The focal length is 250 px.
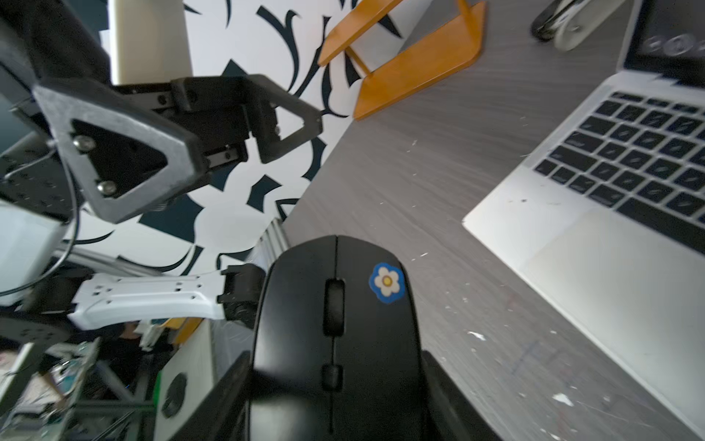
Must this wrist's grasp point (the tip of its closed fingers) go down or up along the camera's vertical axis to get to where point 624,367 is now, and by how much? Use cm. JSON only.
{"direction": "down", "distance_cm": 5.3}

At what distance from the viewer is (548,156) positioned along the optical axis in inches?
11.17

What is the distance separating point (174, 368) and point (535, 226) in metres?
0.929

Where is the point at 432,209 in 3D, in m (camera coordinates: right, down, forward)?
(0.140, -0.018, 0.369)

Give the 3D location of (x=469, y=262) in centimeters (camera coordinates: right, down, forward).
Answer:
(16.0, 4.6, 30.2)

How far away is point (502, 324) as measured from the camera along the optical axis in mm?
256

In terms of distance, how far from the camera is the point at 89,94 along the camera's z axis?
0.354ft

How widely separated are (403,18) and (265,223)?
61.6 cm

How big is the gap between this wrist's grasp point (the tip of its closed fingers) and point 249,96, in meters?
0.189

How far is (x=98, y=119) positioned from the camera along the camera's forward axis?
107mm

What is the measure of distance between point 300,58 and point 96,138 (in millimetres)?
561

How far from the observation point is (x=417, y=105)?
19.09 inches

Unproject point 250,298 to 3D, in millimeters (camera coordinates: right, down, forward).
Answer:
(-141, 113, 389)

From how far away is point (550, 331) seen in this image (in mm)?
229

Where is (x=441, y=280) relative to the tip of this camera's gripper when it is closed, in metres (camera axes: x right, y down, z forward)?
(0.132, 0.019, 0.223)

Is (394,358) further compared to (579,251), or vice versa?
(579,251)

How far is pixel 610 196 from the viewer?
0.764 ft

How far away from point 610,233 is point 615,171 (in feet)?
0.197

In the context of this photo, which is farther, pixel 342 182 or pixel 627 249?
pixel 342 182

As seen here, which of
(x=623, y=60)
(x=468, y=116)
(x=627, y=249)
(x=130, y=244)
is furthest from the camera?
(x=130, y=244)

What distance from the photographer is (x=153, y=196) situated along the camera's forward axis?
0.387ft

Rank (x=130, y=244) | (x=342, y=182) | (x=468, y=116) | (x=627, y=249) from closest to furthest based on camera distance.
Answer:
(x=627, y=249) < (x=468, y=116) < (x=342, y=182) < (x=130, y=244)

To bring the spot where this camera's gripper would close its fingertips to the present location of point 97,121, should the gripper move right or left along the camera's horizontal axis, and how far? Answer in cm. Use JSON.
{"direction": "left", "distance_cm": 10.6}

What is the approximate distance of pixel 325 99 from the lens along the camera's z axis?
64.0cm

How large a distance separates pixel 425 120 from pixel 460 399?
0.461 meters

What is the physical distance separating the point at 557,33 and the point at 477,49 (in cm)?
13.0

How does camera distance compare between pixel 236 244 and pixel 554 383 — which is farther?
pixel 236 244
